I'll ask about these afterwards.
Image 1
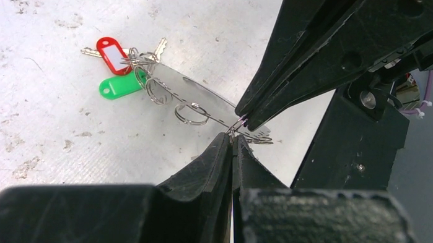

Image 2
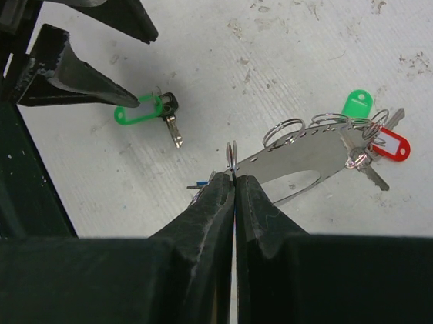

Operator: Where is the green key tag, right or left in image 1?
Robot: left
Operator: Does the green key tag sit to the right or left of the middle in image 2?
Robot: right
